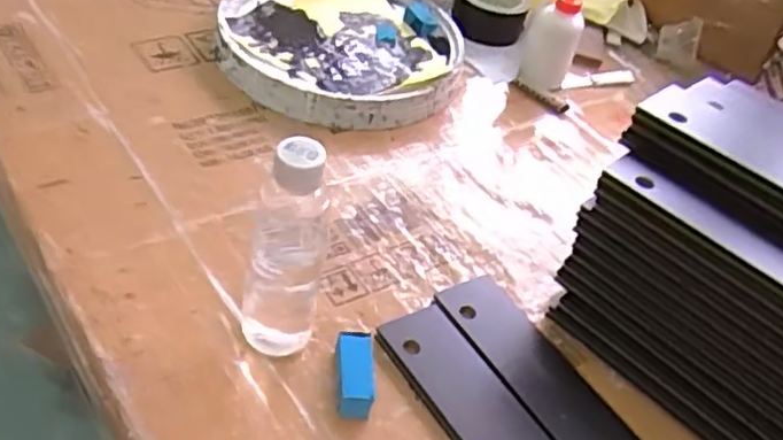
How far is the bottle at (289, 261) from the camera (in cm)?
51.8
